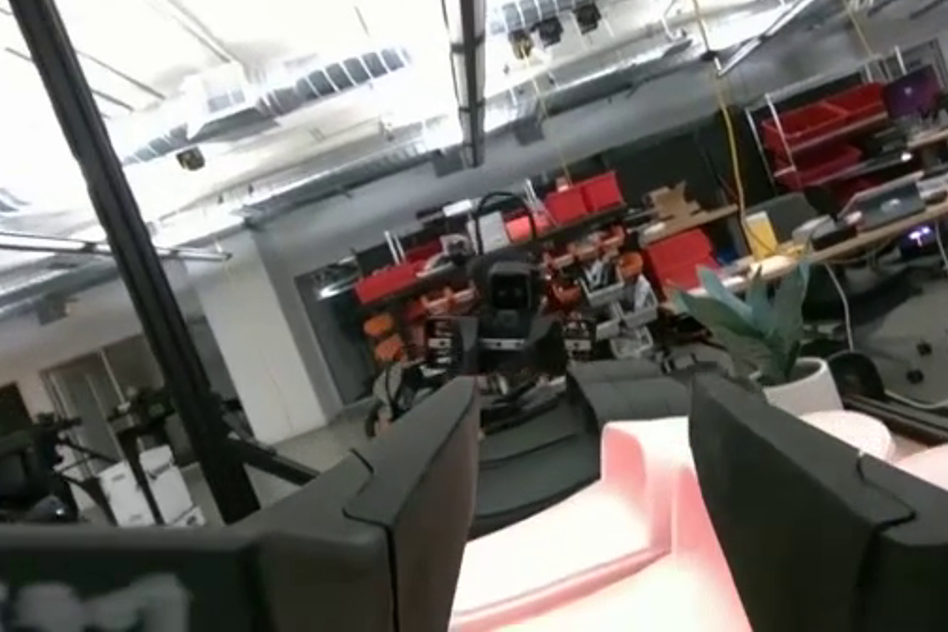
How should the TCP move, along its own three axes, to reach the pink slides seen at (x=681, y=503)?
It's 5.3 cm right, 10.9 cm down and 10.4 cm forward.
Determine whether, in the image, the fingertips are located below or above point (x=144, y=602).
The fingertips appear above point (x=144, y=602) in the image.
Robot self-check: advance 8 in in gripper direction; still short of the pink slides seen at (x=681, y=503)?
nope
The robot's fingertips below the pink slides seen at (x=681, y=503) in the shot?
Nope.
